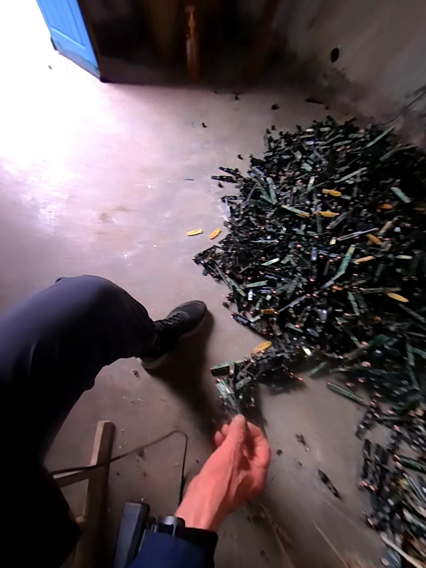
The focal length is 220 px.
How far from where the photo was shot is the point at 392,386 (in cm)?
61.3

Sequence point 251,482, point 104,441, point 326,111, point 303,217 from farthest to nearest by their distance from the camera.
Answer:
point 326,111
point 303,217
point 104,441
point 251,482

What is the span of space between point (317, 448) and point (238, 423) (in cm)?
44.3

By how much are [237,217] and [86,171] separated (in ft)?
2.406

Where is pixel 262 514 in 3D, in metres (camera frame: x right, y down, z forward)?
(0.119, 0.553, 0.537)

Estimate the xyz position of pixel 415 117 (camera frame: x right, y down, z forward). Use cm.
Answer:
(78.6, -64.9, 87.0)

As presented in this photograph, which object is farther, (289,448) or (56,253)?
(56,253)

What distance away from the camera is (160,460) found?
0.583m

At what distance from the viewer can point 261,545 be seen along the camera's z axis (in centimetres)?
51.3

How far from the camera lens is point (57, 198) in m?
0.926

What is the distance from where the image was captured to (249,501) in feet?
1.824

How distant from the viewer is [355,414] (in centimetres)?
62.7

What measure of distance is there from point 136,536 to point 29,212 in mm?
1080

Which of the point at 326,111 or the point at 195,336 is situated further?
the point at 326,111

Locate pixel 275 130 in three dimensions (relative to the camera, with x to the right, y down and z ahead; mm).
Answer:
(278, -684, 994)

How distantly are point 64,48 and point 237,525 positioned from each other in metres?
2.202

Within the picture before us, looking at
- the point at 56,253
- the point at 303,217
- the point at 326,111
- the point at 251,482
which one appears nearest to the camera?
the point at 251,482

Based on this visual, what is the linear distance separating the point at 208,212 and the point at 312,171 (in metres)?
0.388

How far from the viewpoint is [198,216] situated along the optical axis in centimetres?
88.7

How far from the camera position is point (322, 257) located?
64.9 centimetres

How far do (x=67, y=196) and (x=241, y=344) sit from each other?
35.80 inches

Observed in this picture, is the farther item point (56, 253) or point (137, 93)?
point (137, 93)

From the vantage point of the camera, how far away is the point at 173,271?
0.786 meters
